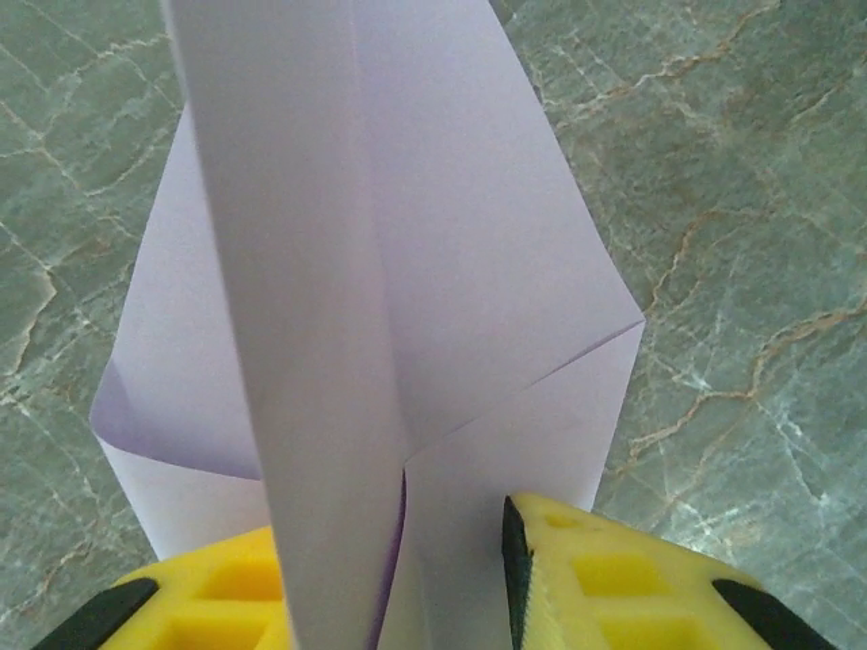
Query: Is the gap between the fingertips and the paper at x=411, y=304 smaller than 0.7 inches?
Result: No
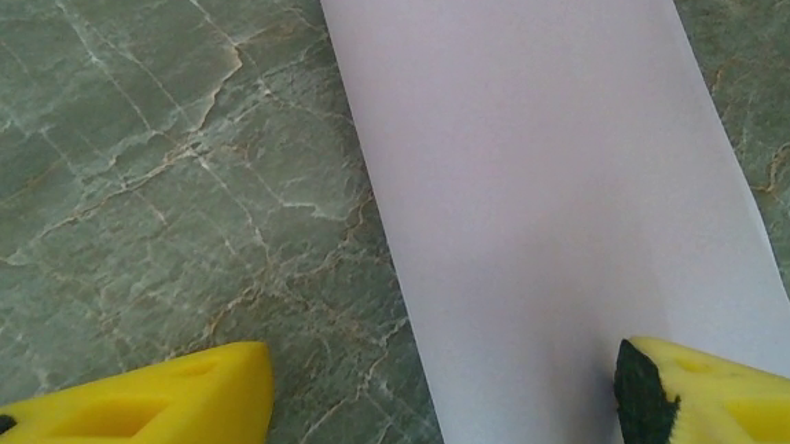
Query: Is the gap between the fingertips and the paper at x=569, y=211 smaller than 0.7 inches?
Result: No
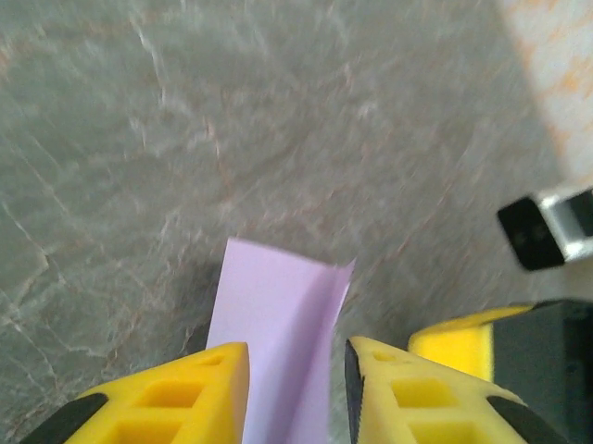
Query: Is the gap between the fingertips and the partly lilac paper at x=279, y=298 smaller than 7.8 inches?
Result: Yes
